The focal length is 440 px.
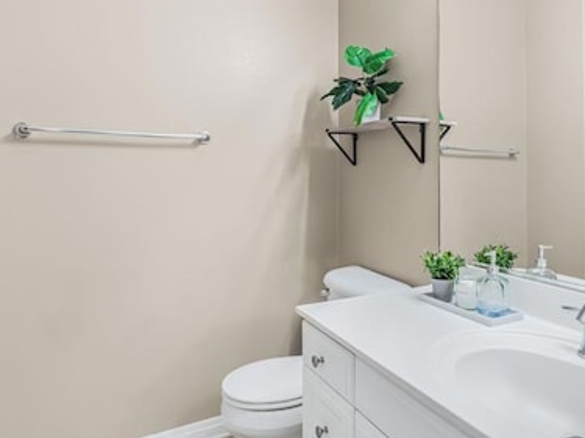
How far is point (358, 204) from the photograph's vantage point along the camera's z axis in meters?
2.04

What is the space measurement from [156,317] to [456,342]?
130 cm

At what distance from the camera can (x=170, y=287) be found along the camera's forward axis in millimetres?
1959

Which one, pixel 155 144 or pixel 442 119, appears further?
pixel 155 144

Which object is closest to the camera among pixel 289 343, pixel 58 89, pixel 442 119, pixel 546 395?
pixel 546 395

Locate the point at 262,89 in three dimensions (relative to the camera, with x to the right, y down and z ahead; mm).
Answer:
(-126, -600, 2020)

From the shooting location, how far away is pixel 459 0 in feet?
4.52

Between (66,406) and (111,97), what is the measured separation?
3.87 ft

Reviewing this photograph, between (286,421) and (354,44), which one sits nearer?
(286,421)

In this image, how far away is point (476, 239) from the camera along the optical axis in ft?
4.52

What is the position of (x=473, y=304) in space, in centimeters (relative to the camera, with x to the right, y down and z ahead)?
(52, 24, 122)

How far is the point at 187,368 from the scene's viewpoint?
2026 millimetres

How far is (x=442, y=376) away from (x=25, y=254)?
153 centimetres

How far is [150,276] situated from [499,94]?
1.51 m

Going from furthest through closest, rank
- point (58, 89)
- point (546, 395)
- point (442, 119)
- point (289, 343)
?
1. point (289, 343)
2. point (58, 89)
3. point (442, 119)
4. point (546, 395)

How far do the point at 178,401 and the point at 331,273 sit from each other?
827 millimetres

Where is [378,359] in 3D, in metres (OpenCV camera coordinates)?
(0.19, 0.30, 0.96)

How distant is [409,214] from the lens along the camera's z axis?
1.70 m

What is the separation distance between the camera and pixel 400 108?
171cm

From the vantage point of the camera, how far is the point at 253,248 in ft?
6.82

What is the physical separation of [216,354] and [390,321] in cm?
109

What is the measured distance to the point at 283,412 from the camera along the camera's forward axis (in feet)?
5.18

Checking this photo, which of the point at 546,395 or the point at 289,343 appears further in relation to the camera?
the point at 289,343
